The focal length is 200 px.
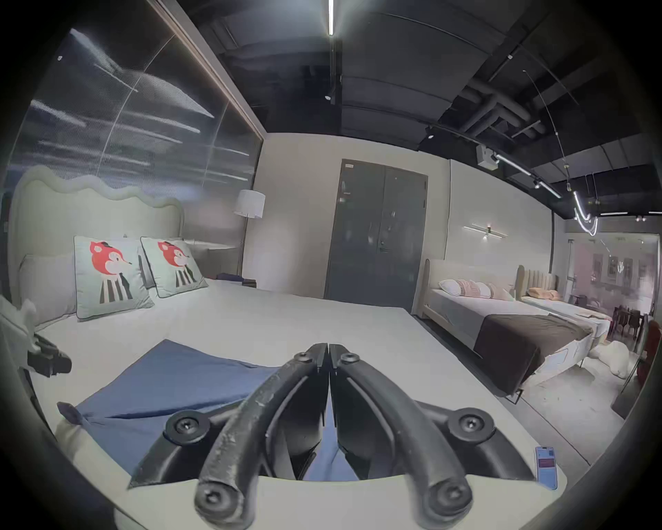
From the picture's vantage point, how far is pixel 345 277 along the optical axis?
2962 mm

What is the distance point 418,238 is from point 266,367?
2932mm

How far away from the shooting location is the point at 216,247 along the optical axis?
2.164 meters

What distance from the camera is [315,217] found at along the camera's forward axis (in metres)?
2.896

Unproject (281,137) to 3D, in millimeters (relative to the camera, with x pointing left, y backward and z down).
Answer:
(830, -2813, -2171)

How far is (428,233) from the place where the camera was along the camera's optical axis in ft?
9.387

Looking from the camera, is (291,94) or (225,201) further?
(291,94)

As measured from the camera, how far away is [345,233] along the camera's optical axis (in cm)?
290.8

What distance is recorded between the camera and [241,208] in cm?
210.8

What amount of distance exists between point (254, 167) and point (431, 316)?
356.7cm

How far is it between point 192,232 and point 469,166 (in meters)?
4.330

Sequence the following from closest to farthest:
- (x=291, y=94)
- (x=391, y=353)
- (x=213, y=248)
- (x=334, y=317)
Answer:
(x=391, y=353) < (x=334, y=317) < (x=213, y=248) < (x=291, y=94)

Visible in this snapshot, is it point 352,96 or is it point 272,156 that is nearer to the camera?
point 352,96

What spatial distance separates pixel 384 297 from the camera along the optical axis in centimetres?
297.4

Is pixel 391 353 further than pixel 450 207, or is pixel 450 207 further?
pixel 450 207

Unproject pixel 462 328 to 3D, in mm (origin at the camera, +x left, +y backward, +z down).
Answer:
(-1383, -1688, 661)

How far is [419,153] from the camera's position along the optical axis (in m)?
2.752

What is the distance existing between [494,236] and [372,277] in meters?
2.479

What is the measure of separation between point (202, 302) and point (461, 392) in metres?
1.203

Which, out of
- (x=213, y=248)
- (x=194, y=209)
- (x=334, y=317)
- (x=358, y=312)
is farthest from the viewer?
(x=213, y=248)

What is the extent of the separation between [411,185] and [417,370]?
116.18 inches

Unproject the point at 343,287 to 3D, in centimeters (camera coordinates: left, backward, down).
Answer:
(-20.0, -297.5, 33.1)

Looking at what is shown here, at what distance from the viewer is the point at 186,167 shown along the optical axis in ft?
4.455
